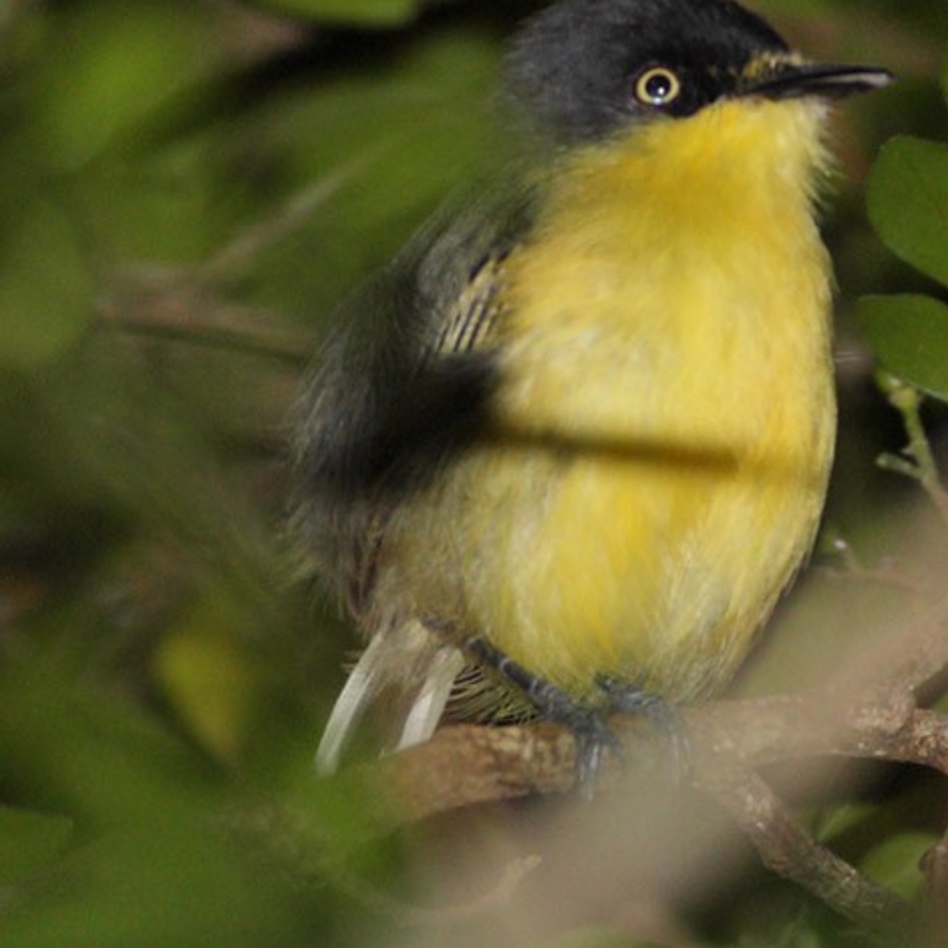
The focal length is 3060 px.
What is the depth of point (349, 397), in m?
0.26
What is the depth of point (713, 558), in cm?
27.1
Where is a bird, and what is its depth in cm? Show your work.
Location: (588, 383)
Edges: (407, 745), (733, 3)
Apparent size = √((733 − 407)² + (745 − 3)²) = 810 px
True size ≈ 7.2 cm
Depth = focal length × true size / apparent size = 3060 × 7.2 / 810 = 27.2 cm
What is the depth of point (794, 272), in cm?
27.4
